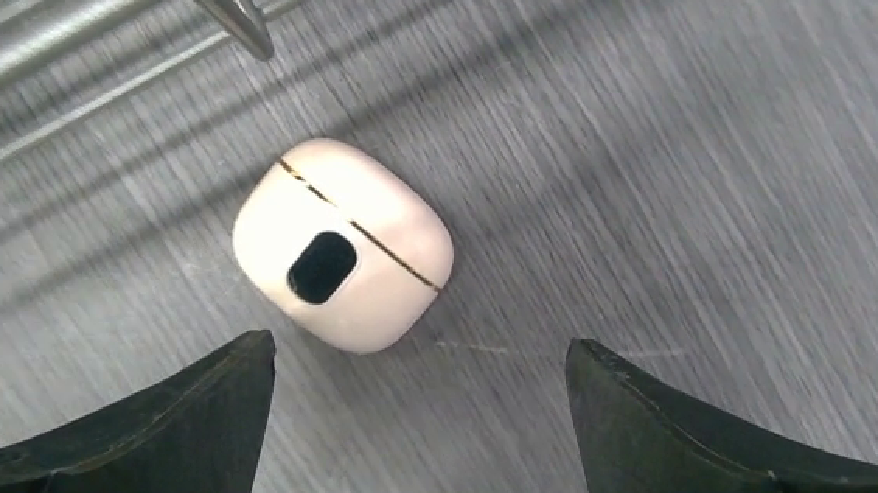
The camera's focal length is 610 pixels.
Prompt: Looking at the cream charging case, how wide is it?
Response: The width of the cream charging case is 5.2 cm.

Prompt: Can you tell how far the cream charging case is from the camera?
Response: The z-distance from the camera to the cream charging case is 14.7 cm.

